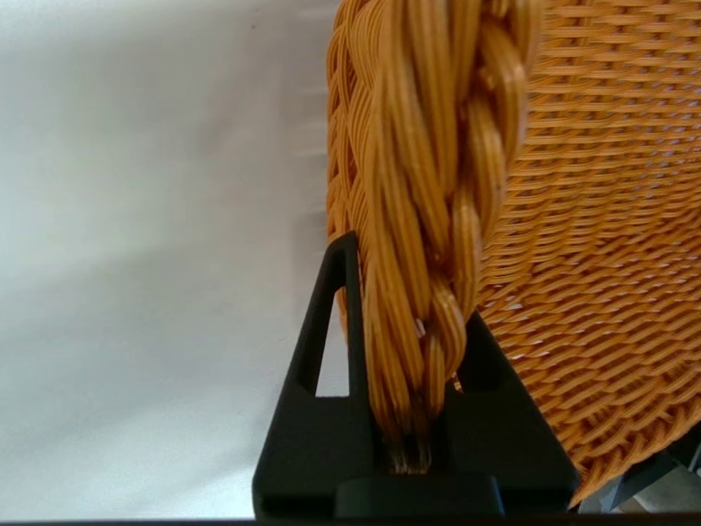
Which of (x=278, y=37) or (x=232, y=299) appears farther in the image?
(x=232, y=299)

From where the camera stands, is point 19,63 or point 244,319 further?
point 244,319

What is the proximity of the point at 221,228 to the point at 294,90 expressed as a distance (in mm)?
50

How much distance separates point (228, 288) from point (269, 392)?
0.182 ft

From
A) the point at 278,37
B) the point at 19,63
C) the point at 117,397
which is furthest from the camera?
the point at 117,397

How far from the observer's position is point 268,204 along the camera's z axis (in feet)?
0.526

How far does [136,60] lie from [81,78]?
0.014 metres

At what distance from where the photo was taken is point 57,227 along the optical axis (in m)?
0.133

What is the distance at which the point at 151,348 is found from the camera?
16.2 centimetres

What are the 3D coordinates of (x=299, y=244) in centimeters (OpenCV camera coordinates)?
(-1.9, -0.7, 17.3)

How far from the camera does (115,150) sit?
0.431 feet

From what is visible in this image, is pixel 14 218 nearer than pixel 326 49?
Yes

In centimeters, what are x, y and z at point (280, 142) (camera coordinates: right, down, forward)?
(-2.3, -3.9, 15.3)

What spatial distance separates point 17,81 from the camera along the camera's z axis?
115 mm

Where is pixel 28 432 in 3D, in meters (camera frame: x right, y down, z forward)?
(-0.107, 0.056, 0.154)

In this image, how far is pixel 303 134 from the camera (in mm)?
155

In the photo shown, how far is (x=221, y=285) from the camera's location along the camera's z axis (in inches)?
6.51

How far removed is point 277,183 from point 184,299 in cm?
5.1

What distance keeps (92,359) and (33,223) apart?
5.0cm

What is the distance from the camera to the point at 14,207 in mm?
126

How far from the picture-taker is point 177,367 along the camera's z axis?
17.0cm

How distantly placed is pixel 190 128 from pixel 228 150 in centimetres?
1.3

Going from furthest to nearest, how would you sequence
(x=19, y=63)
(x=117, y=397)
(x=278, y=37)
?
(x=117, y=397) > (x=278, y=37) > (x=19, y=63)
